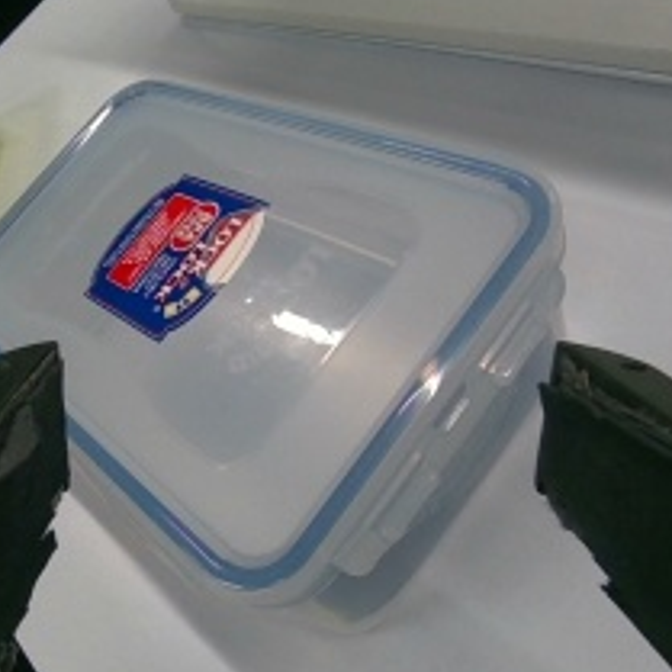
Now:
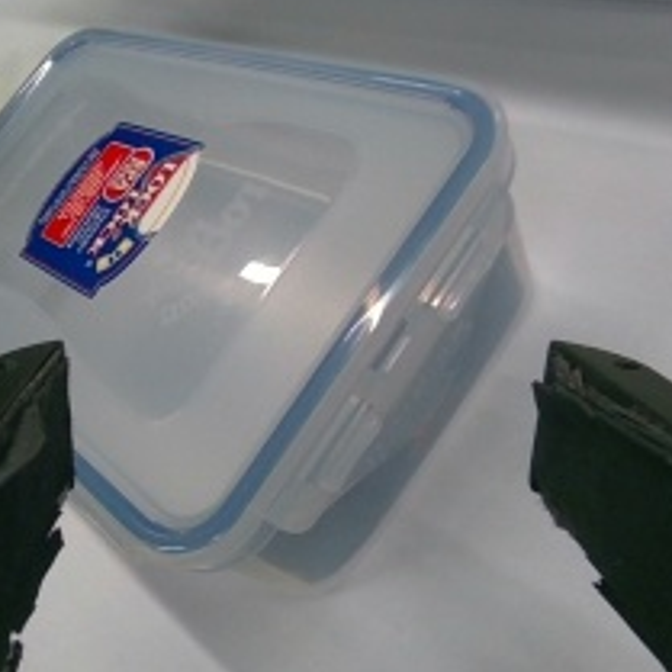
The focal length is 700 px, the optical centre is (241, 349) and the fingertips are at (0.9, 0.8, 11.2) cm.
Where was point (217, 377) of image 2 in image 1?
[285, 427]
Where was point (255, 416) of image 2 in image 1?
[323, 465]
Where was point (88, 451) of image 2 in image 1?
[158, 490]
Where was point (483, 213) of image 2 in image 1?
[538, 289]
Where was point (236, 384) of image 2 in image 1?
[303, 435]
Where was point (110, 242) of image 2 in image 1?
[178, 290]
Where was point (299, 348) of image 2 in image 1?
[365, 404]
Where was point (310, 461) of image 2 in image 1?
[375, 510]
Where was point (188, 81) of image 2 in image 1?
[252, 142]
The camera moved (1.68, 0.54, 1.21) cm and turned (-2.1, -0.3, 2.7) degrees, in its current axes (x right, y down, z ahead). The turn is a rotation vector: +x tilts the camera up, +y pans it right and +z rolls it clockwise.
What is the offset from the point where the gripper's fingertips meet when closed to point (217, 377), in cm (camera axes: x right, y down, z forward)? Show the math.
Same point in image 1: (285, 427)
Lens distortion: small
Corrected for the turn = (285, 427) rotated by (2.1, 0.3, -2.7) degrees = (292, 399)
Parallax in x = 292 − 217 = 75 px
Pixels from centre = 292 − 241 = 51 px
Depth = (focal length × move right − pixels from centre × move ahead) / parallax = (700 × 1.68 − 51 × 1.21) / 75 = (1176 − 61.71) / 75 = 1114.29 / 75 = 14.9 cm
Right of the camera = (x − centre x) × depth / focal length = (217 − 241) × 14.9 / 700 = -0.5 cm
Down from the camera = (y − centre y) × depth / focal length = (377 − 349) × 14.9 / 700 = 0.6 cm
From the fingertips = (right, down, depth) − fingertips = (-0.5, 0.6, 14.9) − (0.9, 0.8, 11.2) = (-1.4, -0.2, 3.7) cm
If I closed now, would that point be between the fingertips? no
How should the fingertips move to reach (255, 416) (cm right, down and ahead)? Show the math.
Same point in image 1: (323, 465)
Lens distortion: small
Corrected for the turn = (323, 465) rotated by (2.1, 0.3, -2.7) degrees = (331, 435)
Parallax in x = 331 − 255 = 76 px
Pixels from centre = 331 − 241 = 90 px
Depth = (focal length × move right − pixels from centre × move ahead) / parallax = (700 × 1.68 − 90 × 1.21) / 76 = (1176 − 108.9) / 76 = 1067.1 / 76 = 14.0 cm
Right of the camera = (x − centre x) × depth / focal length = (255 − 241) × 14.0 / 700 = 0.3 cm
Down from the camera = (y − centre y) × depth / focal length = (416 − 349) × 14.0 / 700 = 1.3 cm
From the fingertips = (right, down, depth) − fingertips = (0.3, 1.3, 14.0) − (0.9, 0.8, 11.2) = (-0.6, 0.5, 2.8) cm
If I closed now, would that point be between the fingertips? no
